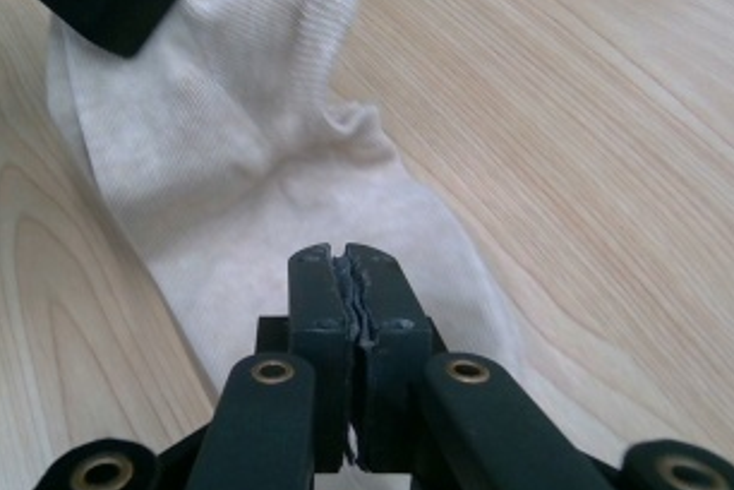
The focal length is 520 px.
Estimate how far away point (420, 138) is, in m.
0.18
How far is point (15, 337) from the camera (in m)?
0.16
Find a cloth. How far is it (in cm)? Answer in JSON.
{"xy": [245, 171], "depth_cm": 14.4}
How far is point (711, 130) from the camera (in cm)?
16.7
